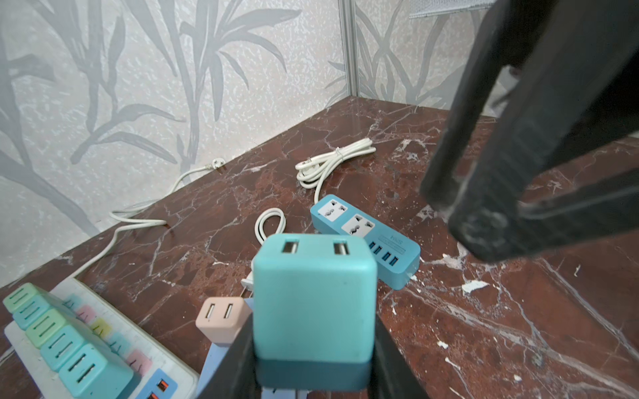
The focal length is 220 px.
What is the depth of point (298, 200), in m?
0.416
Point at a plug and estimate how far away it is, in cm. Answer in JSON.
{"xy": [225, 312], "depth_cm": 19.8}
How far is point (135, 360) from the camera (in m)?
0.228
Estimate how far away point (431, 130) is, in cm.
50.4
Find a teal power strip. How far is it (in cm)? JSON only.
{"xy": [338, 218], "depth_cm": 31.9}
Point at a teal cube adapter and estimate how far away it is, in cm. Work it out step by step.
Pixel: (314, 272)
Edge pixels: (254, 310), (375, 313)
Size in pixels = sqrt((375 - 254)**2 + (313 - 310)**2) = 121 px
Real size ~ 3.8 cm
Distance = focal length * real size / size in pixels = 220 * 3.8 / 121 = 6.9 cm
